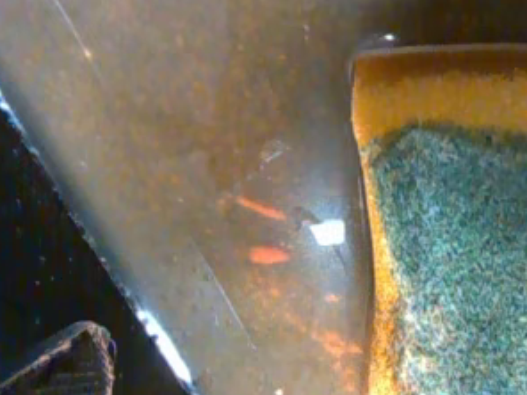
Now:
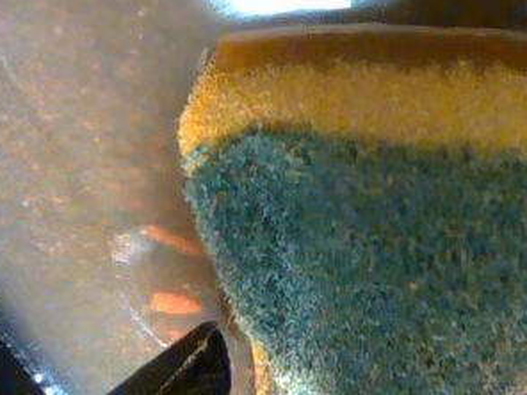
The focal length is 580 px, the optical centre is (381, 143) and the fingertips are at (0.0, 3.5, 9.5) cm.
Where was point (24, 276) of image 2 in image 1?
[136, 230]
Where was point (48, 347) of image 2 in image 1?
[150, 289]
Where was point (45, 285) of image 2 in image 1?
[153, 238]
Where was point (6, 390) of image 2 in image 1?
[115, 321]
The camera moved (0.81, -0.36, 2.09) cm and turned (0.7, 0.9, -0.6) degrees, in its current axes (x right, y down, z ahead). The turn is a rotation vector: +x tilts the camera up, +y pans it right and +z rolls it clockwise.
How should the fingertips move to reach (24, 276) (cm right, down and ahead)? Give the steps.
Match in image 1: (136, 230)
Lens distortion: small
With the camera's turn undone = (136, 230) rotated by (-0.7, -0.9, 0.6) degrees = (124, 235)
Shift in x = 124 - 24 = 100 px
Pixels from centre = 124 - 381 = -257 px
Depth = (focal length * move right - pixels from centre * move ahead) / shift = (580 * 0.81 - (-257) * 2.09) / 100 = (469.8 - (-537.13)) / 100 = 1006.93 / 100 = 10.1 cm
Right of the camera = (x - centre x) * depth / focal length = (24 - 381) * 10.1 / 580 = -6.2 cm
Down from the camera = (y - centre y) * depth / focal length = (276 - 143) * 10.1 / 580 = 2.3 cm
Offset = (right, down, depth) - fingertips = (-6.2, 2.3, 10.1) - (0.0, 3.5, 9.5) = (-6.2, -1.2, 0.6) cm
Is that point where the fingertips would close? no
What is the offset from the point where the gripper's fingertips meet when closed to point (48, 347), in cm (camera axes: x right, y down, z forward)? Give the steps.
Match in image 1: (150, 289)
Lens distortion: small
With the camera's turn undone = (150, 289) rotated by (-0.7, -0.9, 0.6) degrees = (137, 295)
Shift in x = 137 - 48 = 89 px
Pixels from centre = 137 - 381 = -244 px
Depth = (focal length * move right - pixels from centre * move ahead) / shift = (580 * 0.81 - (-244) * 2.09) / 89 = (469.8 - (-509.96)) / 89 = 979.76 / 89 = 11.0 cm
Right of the camera = (x - centre x) * depth / focal length = (48 - 381) * 11.0 / 580 = -6.3 cm
Down from the camera = (y - centre y) * depth / focal length = (347 - 143) * 11.0 / 580 = 3.9 cm
Offset = (right, down, depth) - fingertips = (-6.3, 3.9, 11.0) - (0.0, 3.5, 9.5) = (-6.3, 0.4, 1.5) cm
Is that point where the fingertips would close? no
